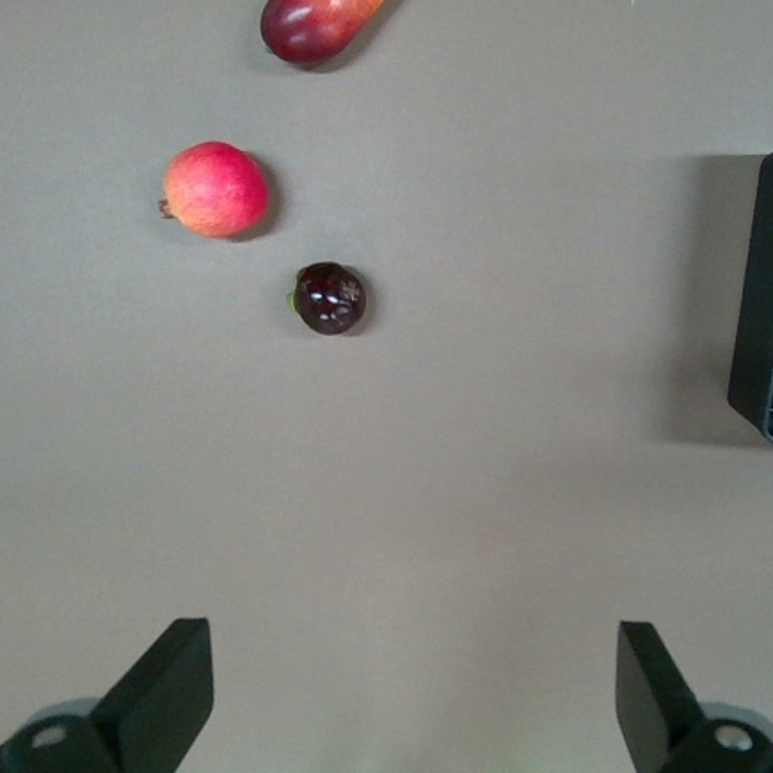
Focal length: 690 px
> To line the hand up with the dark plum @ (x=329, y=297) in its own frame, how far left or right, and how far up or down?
Left by 3.7 inches; up by 4.2 inches.
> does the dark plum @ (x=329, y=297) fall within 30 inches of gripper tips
Yes.
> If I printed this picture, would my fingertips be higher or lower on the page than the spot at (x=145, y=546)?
Lower.
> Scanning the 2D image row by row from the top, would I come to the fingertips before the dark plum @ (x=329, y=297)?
No.
